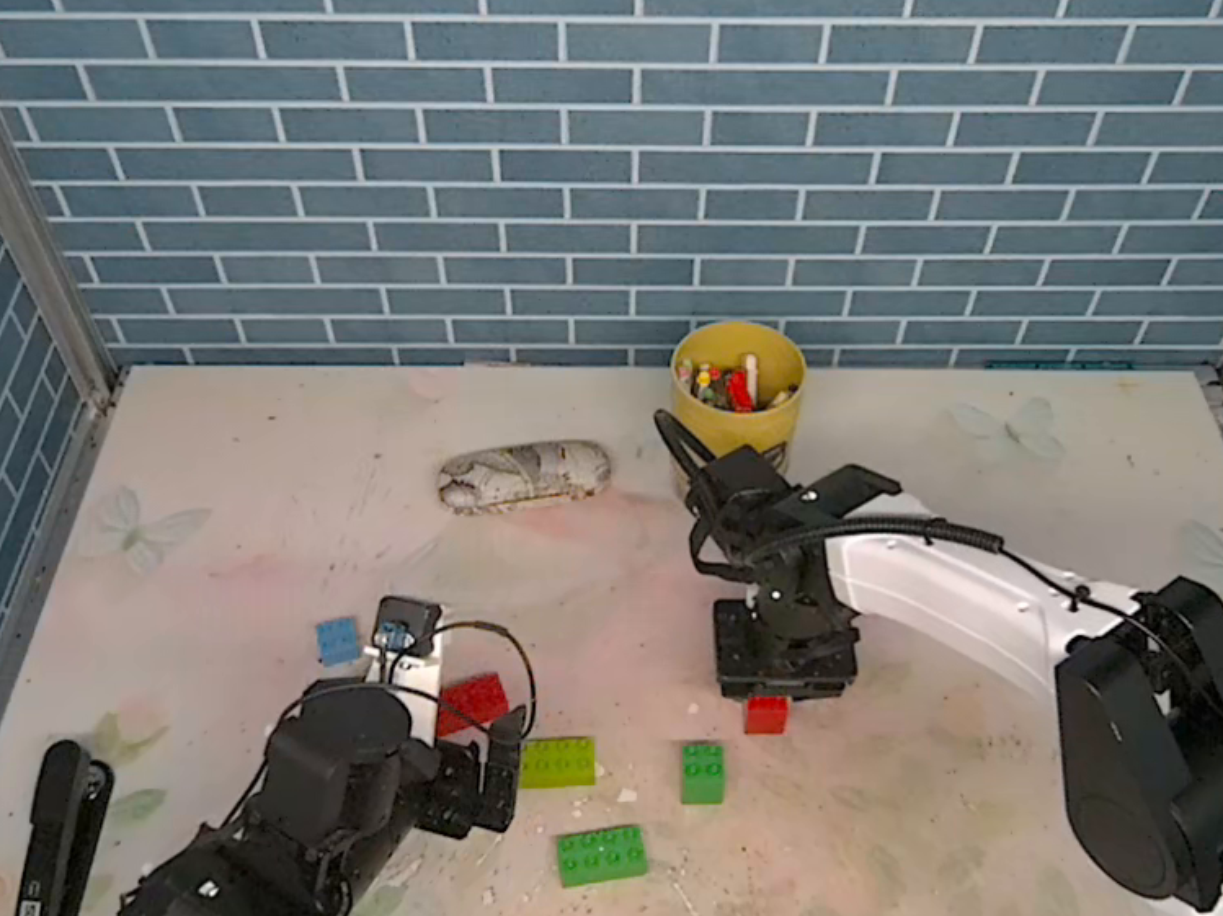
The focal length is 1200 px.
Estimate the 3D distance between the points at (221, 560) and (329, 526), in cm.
10.0
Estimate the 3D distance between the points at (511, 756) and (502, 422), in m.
0.54
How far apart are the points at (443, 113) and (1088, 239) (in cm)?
61.6
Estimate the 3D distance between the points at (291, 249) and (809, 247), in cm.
49.4
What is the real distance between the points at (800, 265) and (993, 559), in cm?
58.6
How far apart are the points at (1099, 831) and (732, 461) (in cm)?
34.0
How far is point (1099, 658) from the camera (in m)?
0.56
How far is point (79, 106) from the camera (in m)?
1.04
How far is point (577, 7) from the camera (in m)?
0.96
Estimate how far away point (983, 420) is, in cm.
121.3
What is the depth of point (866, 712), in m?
1.00
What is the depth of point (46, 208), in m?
1.11
